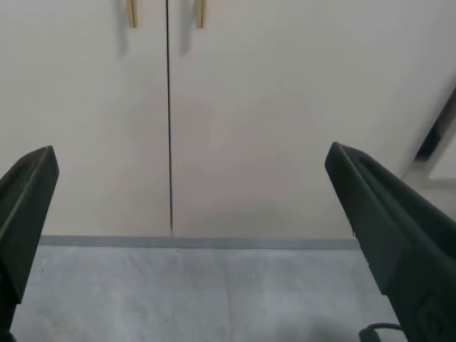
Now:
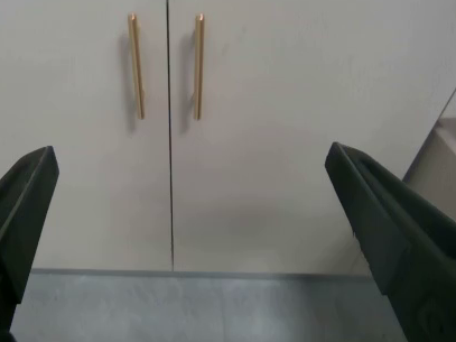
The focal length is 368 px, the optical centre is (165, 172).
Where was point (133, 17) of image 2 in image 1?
out of view
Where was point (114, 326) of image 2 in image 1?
[106, 300]
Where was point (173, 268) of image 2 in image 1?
[172, 234]
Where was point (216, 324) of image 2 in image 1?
[220, 297]
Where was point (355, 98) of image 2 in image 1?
[388, 2]
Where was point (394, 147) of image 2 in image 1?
[430, 71]
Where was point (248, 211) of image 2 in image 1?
[256, 159]
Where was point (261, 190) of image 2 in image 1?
[272, 130]
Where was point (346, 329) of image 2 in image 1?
[365, 301]
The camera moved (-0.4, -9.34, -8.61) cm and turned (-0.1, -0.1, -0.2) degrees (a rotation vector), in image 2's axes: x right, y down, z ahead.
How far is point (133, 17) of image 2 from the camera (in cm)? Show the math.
Same point in image 1: out of view, so can't triangulate
Depth by eye: about 41.0 cm
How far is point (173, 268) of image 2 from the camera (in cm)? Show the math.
Same point in image 1: (172, 234)
Lens distortion: small
Corrected for the turn = (172, 234) rotated by (0.1, 0.1, 0.2) degrees = (172, 233)
Shift in y = 233 - 268 = -35 px
Pixels from centre = 233 - 172 = 61 px
Depth = (focal length * move down - pixels from centre * move ahead) / shift = (368 * (-9.34) - 61 * (-8.61)) / (-35) = (-3437.12 - (-525.21)) / (-35) = -2911.91 / (-35) = 83.2 cm
